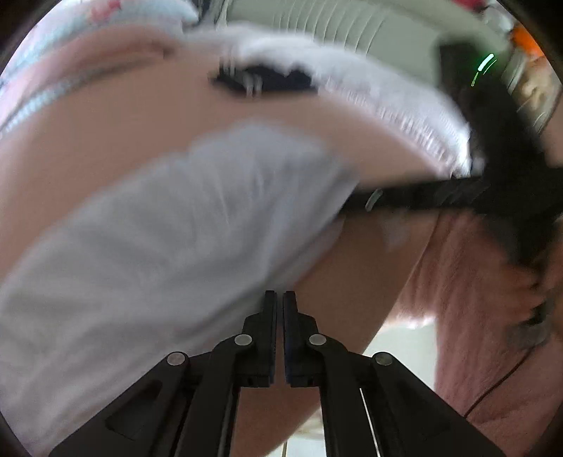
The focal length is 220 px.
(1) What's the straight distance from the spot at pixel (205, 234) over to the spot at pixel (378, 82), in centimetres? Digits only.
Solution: 54.8
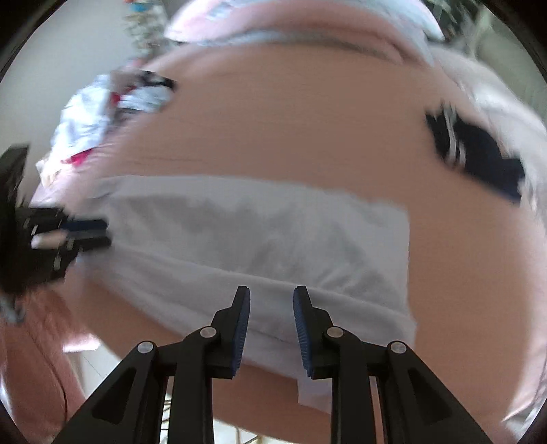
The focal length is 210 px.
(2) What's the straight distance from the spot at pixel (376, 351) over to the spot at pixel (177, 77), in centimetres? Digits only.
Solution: 69.9
